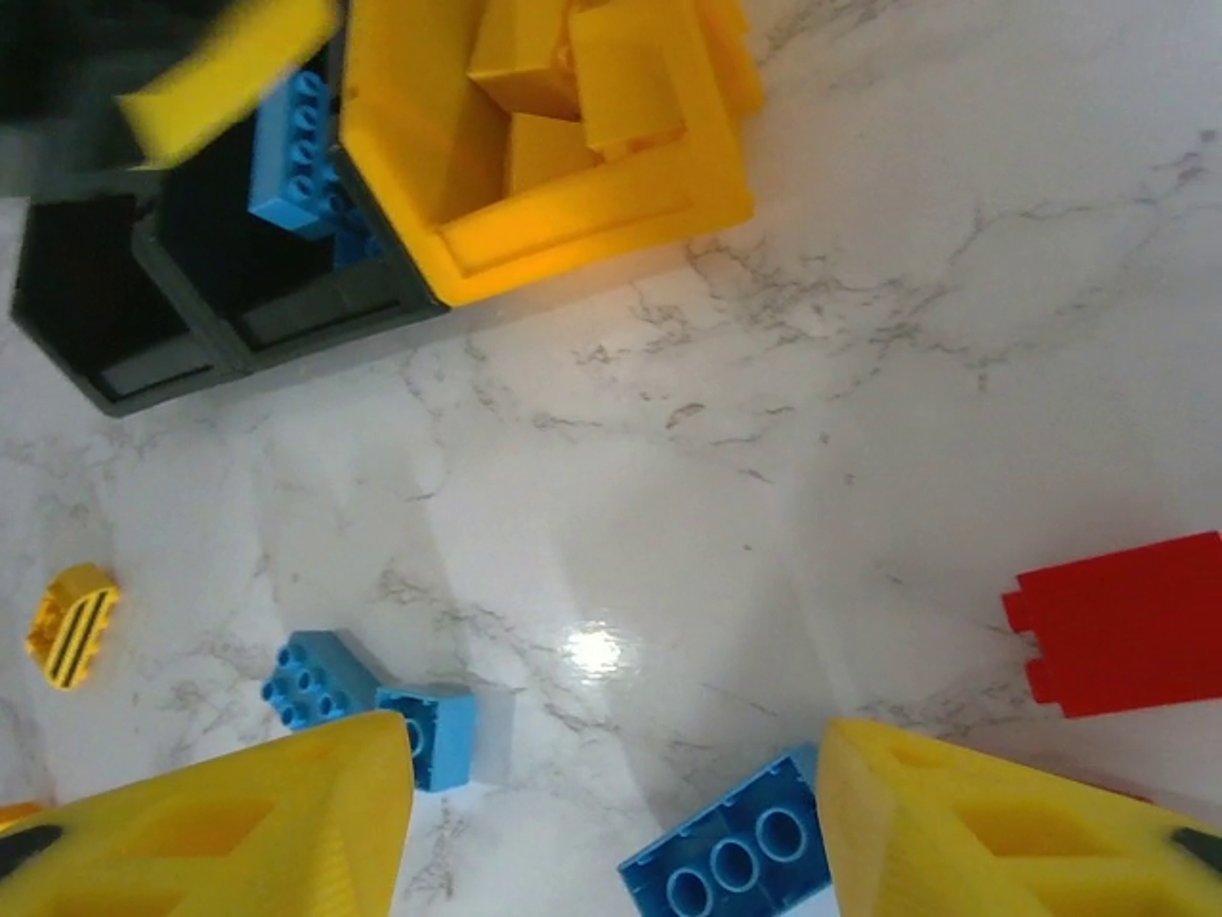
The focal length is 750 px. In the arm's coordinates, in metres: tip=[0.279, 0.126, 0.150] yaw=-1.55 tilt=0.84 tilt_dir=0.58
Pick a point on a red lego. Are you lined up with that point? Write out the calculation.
Red lego: pixel (1127, 619)
Where the gripper would land, going straight down: (871, 701)
Gap right in the image ≈ 0.060 m
Gap up in the image ≈ 0.020 m
Image right, in the arm's axes = (cos(yaw), sin(yaw)) = (cos(-1.55), sin(-1.55)) = (0.021, -1.000)
Image up, in the arm's axes = (-sin(yaw), cos(yaw)) = (1.000, 0.021)
Move = gap right × image right + gap up × image up = 0.060 × (0.021, -1.000) + 0.020 × (1.000, 0.021) = (0.021, -0.060) m
Target = tip + move = (0.279, 0.126) + (0.021, -0.060) = (0.300, 0.066) m
Distance to move = √(0.021² + (-0.060)²) = 0.064 m
Lined up (within 0.02 m)? 0.064 ≥ 0.02, so no
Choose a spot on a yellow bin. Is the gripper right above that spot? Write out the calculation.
Yellow bin: pixel (575, 214)
Where the gripper would land, going straight down: (871, 701)
Gap right in the image ≈ -0.070 m
Gap up in the image ≈ 0.149 m
Image right, in the arm's axes = (cos(yaw), sin(yaw)) = (cos(-1.55), sin(-1.55)) = (0.021, -1.000)
Image up, in the arm's axes = (-sin(yaw), cos(yaw)) = (1.000, 0.021)
Move = gap right × image right + gap up × image up = -0.070 × (0.021, -1.000) + 0.149 × (1.000, 0.021) = (0.148, 0.073) m
Target = tip + move = (0.279, 0.126) + (0.148, 0.073) = (0.427, 0.199) m
Distance to move = √(0.148² + 0.073²) = 0.165 m
Lined up (within 0.02 m)? 0.165 ≥ 0.02, so no
